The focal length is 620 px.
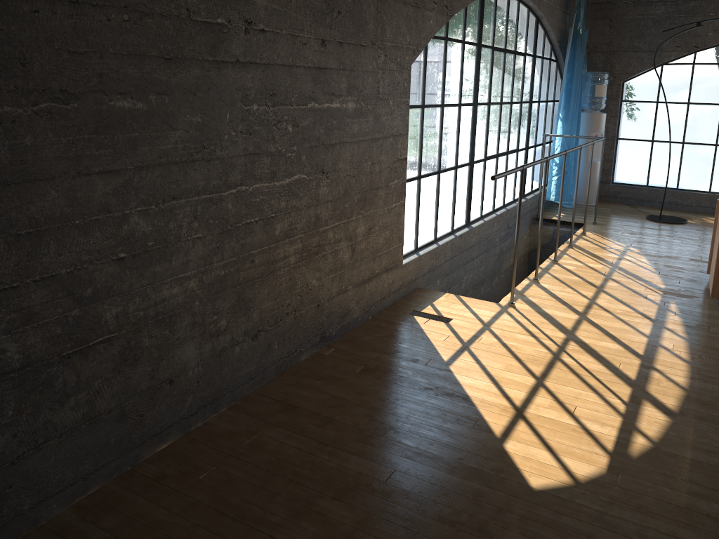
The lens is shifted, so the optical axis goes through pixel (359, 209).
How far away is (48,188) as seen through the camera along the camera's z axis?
168cm

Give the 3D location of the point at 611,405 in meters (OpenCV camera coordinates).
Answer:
(1.04, 0.81, 2.55)

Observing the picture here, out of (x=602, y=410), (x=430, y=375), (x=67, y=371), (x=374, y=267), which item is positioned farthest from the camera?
(x=374, y=267)

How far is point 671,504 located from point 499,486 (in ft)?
1.74

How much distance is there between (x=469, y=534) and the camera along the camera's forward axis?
179cm

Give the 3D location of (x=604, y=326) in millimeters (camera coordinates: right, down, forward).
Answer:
(1346, 644, 3400)

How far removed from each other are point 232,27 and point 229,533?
5.37 ft

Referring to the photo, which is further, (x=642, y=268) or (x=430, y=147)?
(x=430, y=147)

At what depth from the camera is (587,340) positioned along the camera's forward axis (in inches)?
126

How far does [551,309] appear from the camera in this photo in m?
3.65

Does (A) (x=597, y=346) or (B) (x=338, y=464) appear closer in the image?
(B) (x=338, y=464)

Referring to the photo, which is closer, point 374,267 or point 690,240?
point 374,267

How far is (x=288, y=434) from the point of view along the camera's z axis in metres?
2.27

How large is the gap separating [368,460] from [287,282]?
86cm

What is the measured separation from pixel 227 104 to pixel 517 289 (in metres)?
2.46

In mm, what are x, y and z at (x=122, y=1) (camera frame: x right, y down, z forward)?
(-690, -604, 1803)

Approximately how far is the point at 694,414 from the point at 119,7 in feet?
8.47

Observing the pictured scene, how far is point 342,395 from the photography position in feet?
8.43

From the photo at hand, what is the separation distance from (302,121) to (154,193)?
0.84 metres

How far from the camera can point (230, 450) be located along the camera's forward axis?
2.16 metres

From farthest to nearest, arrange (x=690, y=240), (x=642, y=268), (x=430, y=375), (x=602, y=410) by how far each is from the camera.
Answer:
(x=690, y=240) → (x=642, y=268) → (x=430, y=375) → (x=602, y=410)

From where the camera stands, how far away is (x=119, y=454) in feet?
6.57

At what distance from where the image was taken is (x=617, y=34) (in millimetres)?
6865
